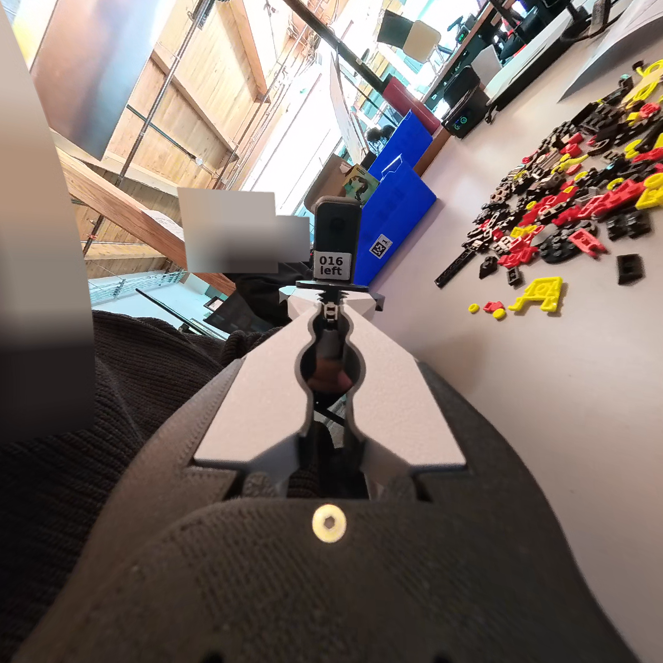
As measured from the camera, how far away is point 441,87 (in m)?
2.357

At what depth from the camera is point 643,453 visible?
101 millimetres

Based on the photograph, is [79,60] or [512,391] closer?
[512,391]

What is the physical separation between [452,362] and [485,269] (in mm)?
91

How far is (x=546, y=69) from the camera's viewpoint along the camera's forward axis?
0.418m

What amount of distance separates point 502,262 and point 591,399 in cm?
14.0

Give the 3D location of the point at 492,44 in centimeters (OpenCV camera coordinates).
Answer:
(148.9, -264.8, 256.5)

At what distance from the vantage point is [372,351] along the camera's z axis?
0.325ft

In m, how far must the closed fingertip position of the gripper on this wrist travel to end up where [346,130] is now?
1.475

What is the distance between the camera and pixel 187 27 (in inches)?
120.05

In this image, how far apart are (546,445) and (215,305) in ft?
6.249

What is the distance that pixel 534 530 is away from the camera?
0.173 ft

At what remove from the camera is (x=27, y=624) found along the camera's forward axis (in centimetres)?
12.8

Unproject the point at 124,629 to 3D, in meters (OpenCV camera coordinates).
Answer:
(-0.029, 0.042, 0.039)

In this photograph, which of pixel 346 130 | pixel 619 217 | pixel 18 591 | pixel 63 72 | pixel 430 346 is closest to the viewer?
pixel 18 591

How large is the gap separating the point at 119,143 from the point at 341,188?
13.524ft

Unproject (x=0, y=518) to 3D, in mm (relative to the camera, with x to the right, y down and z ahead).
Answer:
(-174, 98, 146)

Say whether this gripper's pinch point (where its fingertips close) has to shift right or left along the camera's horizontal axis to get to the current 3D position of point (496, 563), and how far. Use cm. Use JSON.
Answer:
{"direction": "right", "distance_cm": 2.7}

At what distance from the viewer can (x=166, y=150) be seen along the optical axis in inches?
163.06

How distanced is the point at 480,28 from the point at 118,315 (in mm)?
2681

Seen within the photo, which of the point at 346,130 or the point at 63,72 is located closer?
the point at 346,130

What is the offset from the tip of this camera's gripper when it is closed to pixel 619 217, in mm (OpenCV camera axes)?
(169, -52, 10)

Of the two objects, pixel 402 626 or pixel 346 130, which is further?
pixel 346 130

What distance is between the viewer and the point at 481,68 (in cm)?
259.2

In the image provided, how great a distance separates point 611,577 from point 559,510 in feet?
0.075

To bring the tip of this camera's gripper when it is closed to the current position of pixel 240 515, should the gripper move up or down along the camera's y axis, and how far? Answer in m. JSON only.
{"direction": "down", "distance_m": 0.048}

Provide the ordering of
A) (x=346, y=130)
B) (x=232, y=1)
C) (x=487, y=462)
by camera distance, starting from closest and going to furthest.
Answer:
1. (x=487, y=462)
2. (x=346, y=130)
3. (x=232, y=1)
